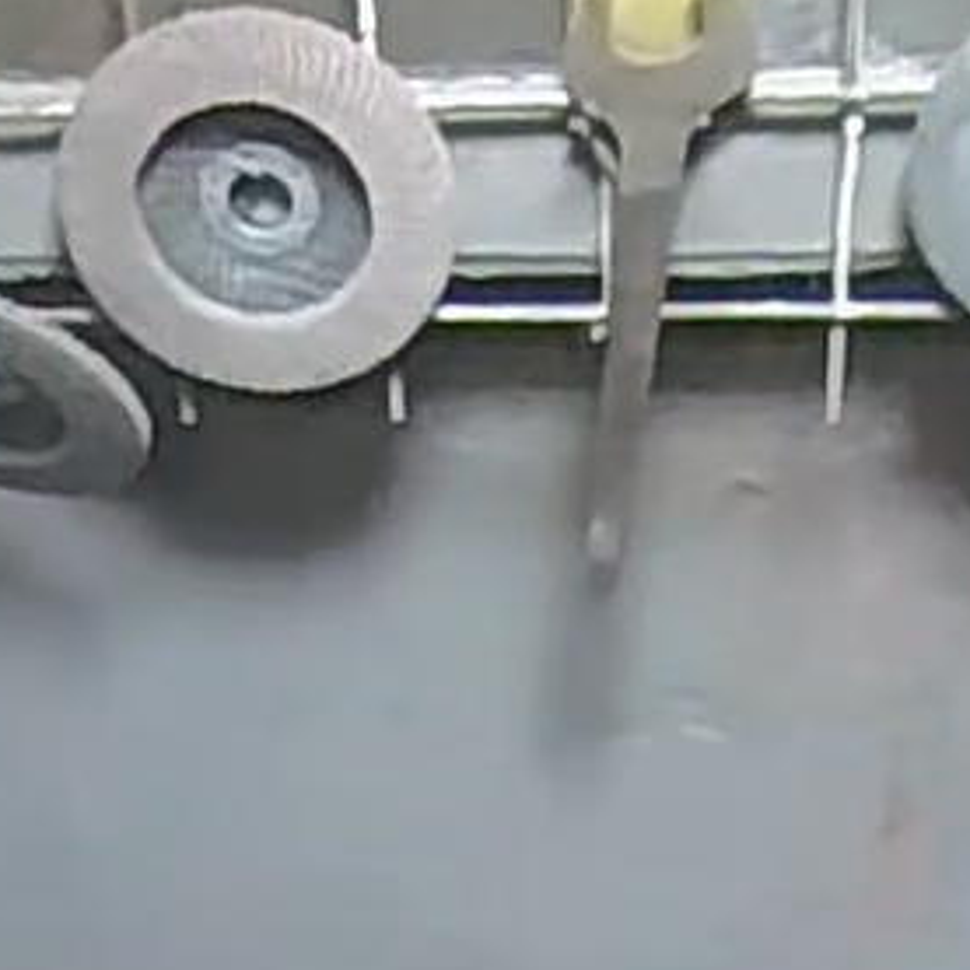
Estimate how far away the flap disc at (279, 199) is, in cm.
54.8
